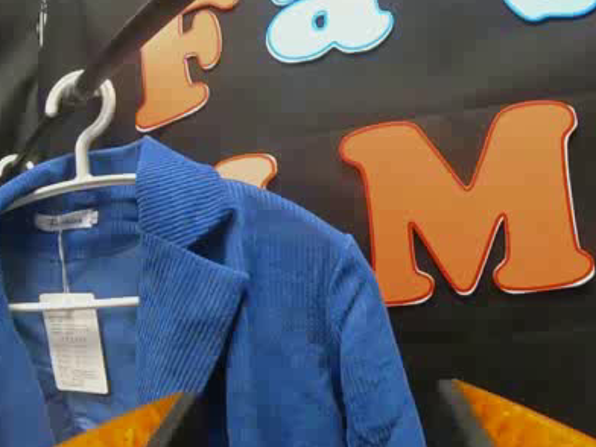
- Pixel (x=292, y=91) or pixel (x=142, y=98): which one is nearer the camera?
- Pixel (x=292, y=91).
- Could you estimate how far pixel (x=560, y=402) is from the camera?
- 65.7 centimetres.
- whats closer to the camera pixel (x=496, y=57) or pixel (x=215, y=304)
- Pixel (x=215, y=304).
- I'm wondering how far pixel (x=292, y=91) is from pixel (x=496, y=57).
- 36.4 centimetres.
- What is the depth value of pixel (x=46, y=282)?
- 37.3 centimetres.
